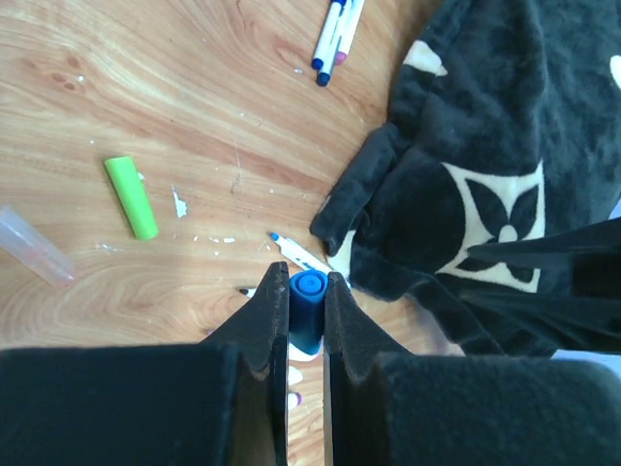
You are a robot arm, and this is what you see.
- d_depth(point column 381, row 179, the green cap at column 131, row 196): 18.9 centimeters
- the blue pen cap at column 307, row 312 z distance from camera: 12.6 centimeters
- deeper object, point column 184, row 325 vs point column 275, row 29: point column 275, row 29
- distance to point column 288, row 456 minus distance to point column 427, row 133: -10.4 centimeters
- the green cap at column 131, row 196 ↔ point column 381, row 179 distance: 24.4 centimeters
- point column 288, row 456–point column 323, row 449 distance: 5.0 centimeters
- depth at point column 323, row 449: 34.7 centimeters
